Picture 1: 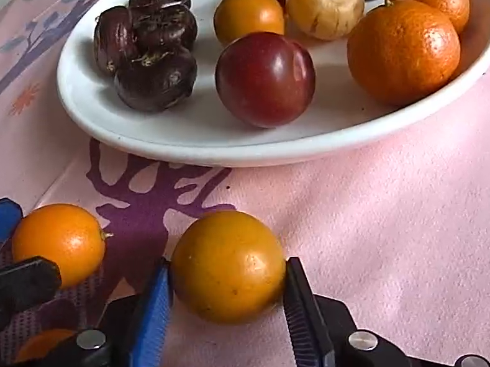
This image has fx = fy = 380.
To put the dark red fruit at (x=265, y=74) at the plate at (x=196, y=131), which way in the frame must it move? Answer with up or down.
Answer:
Down
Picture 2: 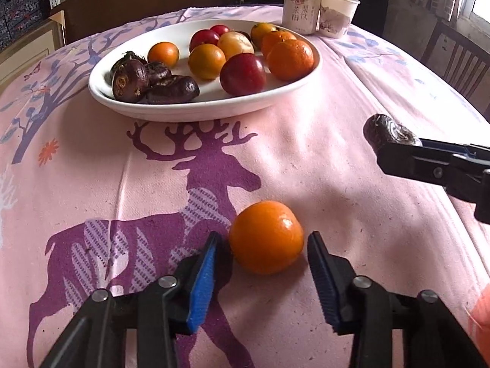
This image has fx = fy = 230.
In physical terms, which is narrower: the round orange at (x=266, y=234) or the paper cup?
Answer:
The round orange
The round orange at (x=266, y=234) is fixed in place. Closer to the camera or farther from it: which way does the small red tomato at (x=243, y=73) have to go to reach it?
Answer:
Closer
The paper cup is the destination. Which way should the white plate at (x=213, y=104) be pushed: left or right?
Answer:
Right
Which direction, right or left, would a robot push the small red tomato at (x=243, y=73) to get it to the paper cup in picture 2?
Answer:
Right
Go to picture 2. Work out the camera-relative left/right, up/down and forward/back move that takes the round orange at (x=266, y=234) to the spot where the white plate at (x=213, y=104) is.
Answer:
Left by 34 mm, up by 74 mm, forward by 43 mm
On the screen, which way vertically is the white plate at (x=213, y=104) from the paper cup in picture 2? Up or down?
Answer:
Down
